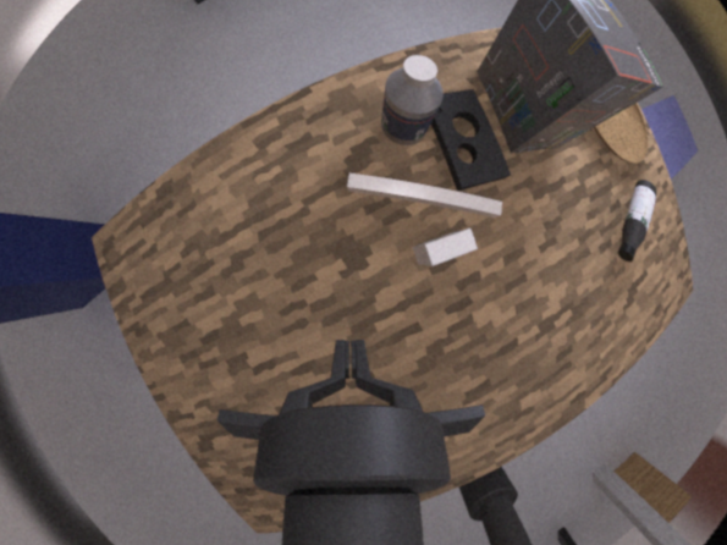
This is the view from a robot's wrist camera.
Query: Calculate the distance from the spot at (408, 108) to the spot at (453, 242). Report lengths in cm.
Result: 13.4
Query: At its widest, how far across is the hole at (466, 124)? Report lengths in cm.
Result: 3.6
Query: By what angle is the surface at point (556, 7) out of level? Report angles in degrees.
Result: 90
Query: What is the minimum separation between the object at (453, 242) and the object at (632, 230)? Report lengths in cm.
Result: 28.0
